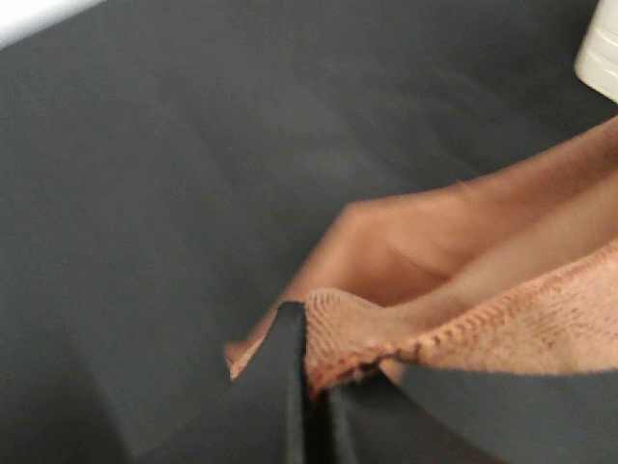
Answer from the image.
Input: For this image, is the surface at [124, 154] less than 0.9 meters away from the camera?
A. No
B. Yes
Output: B
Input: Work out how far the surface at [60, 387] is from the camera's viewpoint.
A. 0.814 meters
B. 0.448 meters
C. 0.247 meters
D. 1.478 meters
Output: B
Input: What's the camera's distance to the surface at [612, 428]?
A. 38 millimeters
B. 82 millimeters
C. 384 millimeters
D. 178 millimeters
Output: C
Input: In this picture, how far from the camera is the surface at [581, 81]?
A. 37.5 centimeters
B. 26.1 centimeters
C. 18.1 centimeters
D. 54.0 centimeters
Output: D
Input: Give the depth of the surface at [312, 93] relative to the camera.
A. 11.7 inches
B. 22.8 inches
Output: B
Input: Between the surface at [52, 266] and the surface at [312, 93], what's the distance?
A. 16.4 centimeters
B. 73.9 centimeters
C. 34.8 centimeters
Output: C
